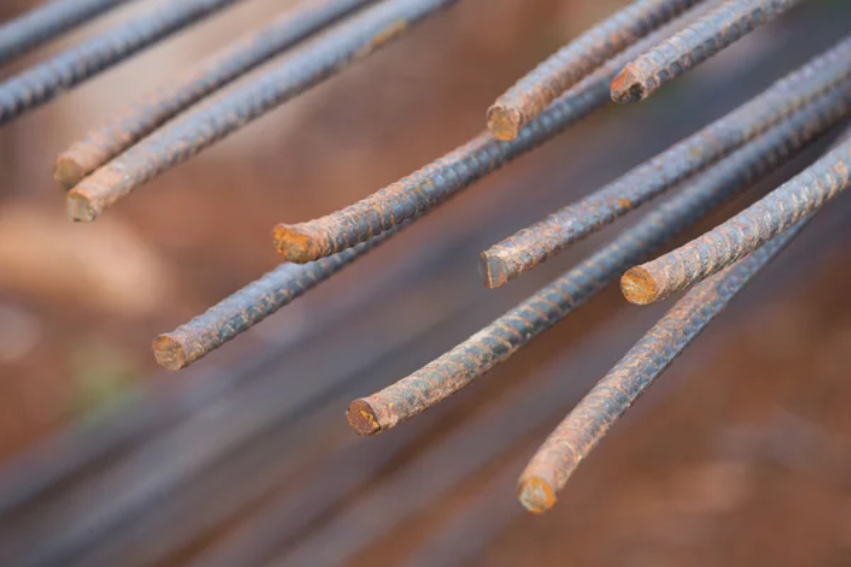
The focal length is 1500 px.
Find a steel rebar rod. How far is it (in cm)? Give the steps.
Pixel: (593, 272)
Edge pixels: (355, 430), (848, 98)
Span in the image = sqrt((848 - 355)^2 + (430 - 98)^2) = 594 px
True span ≈ 20.0 cm
Distance from the camera = focal length * true span / span in the image = 1500 * 20.0 / 594 = 50.5 cm
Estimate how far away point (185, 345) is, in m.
0.478
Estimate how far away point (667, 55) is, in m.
0.472
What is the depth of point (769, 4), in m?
0.503
